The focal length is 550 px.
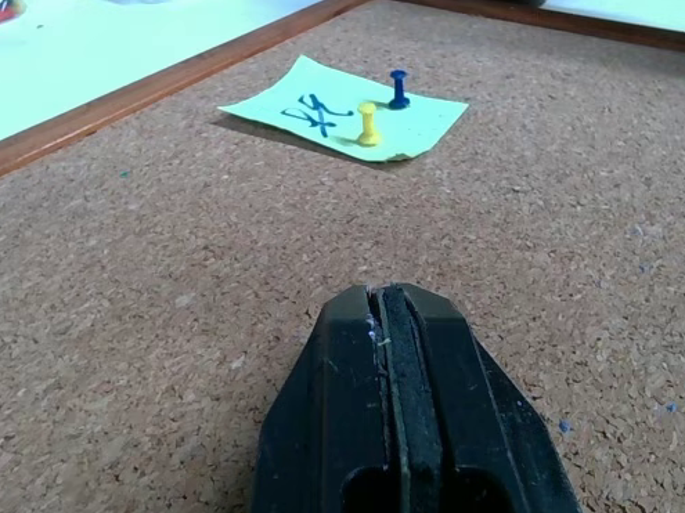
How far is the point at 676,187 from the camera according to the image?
0.530 feet

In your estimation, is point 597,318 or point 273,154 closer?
point 597,318

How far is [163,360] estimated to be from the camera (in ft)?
0.384

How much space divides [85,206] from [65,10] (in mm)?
260

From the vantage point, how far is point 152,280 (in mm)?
136

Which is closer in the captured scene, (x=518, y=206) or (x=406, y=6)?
(x=518, y=206)

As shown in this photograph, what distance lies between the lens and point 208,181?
6.68 inches

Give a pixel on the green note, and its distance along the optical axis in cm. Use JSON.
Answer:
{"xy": [345, 108], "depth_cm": 20.3}

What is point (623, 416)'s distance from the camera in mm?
105

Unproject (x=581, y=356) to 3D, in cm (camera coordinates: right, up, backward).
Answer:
(5.1, -2.1, -11.6)

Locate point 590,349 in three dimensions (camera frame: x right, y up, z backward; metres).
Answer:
(0.053, -0.020, -0.117)

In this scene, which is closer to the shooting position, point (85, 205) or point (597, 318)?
point (597, 318)

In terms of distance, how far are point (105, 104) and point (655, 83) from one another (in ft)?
0.708

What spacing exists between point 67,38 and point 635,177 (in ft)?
0.992

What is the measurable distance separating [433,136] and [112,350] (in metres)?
0.123

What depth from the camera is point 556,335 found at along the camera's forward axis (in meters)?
0.120

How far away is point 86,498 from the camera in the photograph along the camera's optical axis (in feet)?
0.309

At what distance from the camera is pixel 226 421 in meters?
0.105
